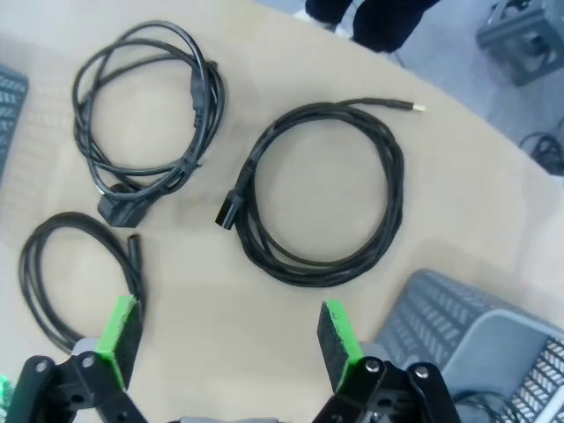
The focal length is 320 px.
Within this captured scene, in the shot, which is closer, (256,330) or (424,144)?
(424,144)

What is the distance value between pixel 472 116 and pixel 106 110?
0.369m

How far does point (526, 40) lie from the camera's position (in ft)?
3.333

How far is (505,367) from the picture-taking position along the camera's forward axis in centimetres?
33.1

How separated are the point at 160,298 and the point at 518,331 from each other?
43.9 cm

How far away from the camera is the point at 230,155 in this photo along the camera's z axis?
0.924ft

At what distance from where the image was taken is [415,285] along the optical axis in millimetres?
290

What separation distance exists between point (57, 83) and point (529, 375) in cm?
71.8

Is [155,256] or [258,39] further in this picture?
[155,256]

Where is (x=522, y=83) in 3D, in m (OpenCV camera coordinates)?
(1.090, -0.615, 1.072)

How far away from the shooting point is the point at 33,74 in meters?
0.258

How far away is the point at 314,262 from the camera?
29.1 centimetres

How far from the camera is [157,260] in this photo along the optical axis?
0.298m

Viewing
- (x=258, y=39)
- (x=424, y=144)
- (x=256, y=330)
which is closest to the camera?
(x=258, y=39)

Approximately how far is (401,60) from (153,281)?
1.172m

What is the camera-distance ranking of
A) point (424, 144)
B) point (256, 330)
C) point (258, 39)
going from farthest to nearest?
point (256, 330), point (424, 144), point (258, 39)

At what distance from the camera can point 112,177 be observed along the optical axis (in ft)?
0.928

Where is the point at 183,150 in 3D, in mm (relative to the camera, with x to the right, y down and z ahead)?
(-90, -62, 280)

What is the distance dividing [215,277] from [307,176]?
12.9 centimetres

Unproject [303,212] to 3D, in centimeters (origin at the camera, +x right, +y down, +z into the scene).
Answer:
(1.9, -0.5, 29.2)

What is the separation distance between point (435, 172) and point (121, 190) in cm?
29.6

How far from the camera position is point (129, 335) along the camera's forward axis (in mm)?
108
